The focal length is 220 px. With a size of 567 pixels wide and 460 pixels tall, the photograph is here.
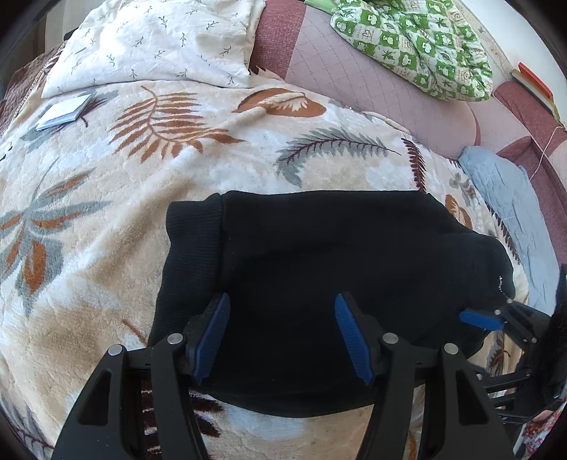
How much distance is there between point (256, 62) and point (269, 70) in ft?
0.107

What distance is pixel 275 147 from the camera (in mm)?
219

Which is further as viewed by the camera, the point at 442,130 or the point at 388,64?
the point at 442,130

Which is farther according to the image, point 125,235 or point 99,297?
point 125,235

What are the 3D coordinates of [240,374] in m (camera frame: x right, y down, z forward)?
(-0.022, 0.074, 0.100)

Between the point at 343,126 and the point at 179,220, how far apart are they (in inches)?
11.46

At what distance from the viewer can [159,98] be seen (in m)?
0.203

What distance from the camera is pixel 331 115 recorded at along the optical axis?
1.006ft

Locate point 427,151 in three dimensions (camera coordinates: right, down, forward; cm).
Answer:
(35.2, -20.9, 41.3)

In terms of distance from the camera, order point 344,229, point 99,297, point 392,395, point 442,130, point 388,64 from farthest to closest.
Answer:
point 442,130, point 388,64, point 344,229, point 99,297, point 392,395

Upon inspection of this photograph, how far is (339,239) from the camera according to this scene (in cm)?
15.9

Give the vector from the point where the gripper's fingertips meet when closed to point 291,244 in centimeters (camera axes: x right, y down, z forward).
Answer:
(0.6, -3.1, 0.8)

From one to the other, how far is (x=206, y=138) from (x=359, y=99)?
0.376m

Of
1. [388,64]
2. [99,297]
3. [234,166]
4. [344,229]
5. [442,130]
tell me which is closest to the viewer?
[99,297]

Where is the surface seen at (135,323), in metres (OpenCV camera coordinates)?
(-0.085, 0.050, 0.099)

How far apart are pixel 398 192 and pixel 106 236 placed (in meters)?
0.261

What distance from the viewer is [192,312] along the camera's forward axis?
3.97 inches

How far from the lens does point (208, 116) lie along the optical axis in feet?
0.693

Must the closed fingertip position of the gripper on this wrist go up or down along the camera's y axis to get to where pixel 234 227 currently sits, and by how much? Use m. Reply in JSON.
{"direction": "up", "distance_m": 0.040}

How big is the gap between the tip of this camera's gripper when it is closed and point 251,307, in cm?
2.1

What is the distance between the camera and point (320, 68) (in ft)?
1.081

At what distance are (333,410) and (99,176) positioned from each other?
0.811 feet

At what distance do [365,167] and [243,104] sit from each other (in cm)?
18.2

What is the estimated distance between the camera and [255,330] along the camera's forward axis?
11.5 centimetres

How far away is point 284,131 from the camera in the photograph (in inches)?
9.47

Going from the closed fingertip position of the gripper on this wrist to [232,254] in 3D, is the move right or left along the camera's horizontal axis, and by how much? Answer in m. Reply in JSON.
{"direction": "left", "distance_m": 0.027}

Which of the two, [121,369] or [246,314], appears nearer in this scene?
[121,369]
